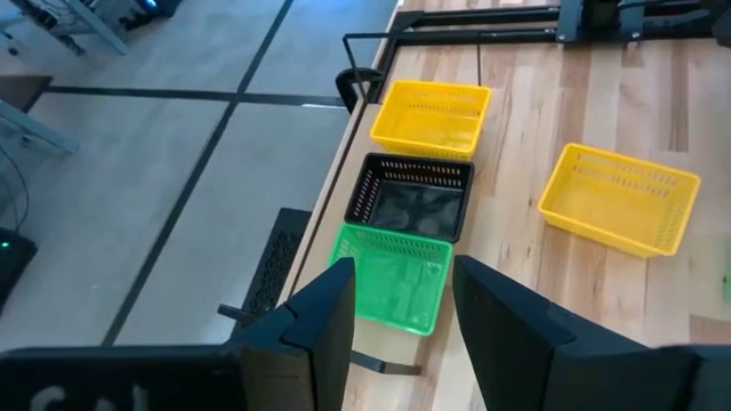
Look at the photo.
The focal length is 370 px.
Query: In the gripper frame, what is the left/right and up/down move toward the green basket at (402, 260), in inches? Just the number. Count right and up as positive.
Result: [1.4, -7.5]
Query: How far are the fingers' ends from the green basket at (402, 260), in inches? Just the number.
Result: 16.4
